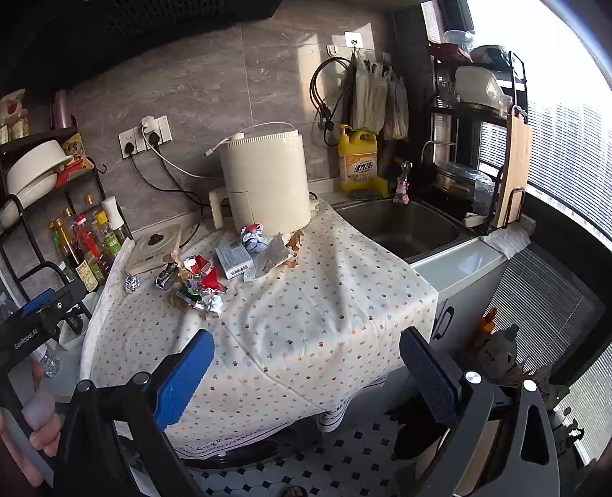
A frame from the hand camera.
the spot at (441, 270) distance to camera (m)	0.432
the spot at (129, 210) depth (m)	0.620
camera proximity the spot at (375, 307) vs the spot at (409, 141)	spot at (375, 307)
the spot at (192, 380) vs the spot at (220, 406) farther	spot at (220, 406)
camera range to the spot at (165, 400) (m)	0.062
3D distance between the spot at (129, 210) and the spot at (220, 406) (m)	0.690
